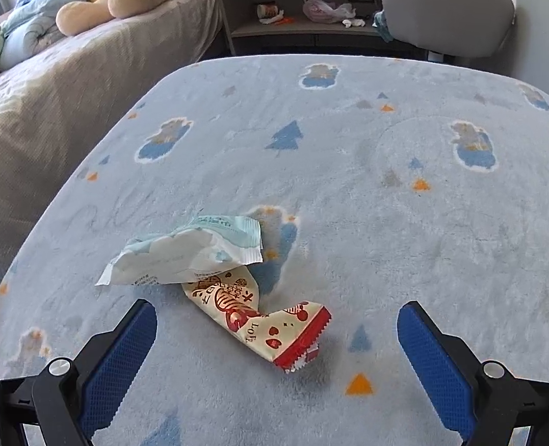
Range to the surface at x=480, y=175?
about 246 mm
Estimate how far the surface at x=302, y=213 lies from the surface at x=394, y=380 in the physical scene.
about 141 mm
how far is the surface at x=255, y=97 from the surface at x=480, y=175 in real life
about 285 mm
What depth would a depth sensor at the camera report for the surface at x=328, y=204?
about 247 mm
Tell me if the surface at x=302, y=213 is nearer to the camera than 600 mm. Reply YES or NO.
YES
